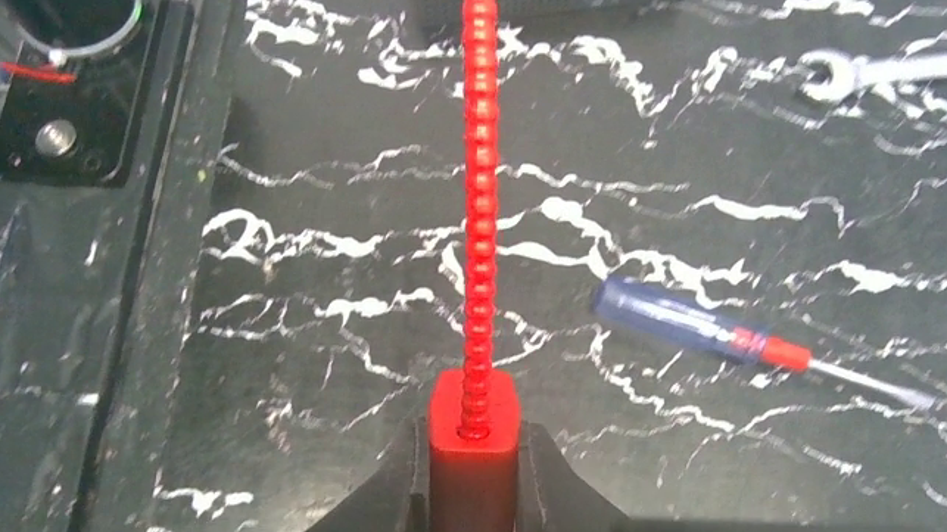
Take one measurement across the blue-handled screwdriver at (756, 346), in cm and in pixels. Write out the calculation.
Actual size ≈ 17.4 cm
Edges: (595, 291), (931, 406)
Size in pixels = √((931 - 595)² + (406 - 291)²) = 355 px
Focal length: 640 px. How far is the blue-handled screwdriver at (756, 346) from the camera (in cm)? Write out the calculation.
Distance from the camera = focal length · actual size / size in pixels = 640 · 17.4 / 355 = 31.4 cm
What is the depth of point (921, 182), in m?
0.34
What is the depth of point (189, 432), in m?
0.30
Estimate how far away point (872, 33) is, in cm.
37.2
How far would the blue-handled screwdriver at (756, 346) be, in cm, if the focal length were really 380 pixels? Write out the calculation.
Distance from the camera = focal length · actual size / size in pixels = 380 · 17.4 / 355 = 18.6 cm
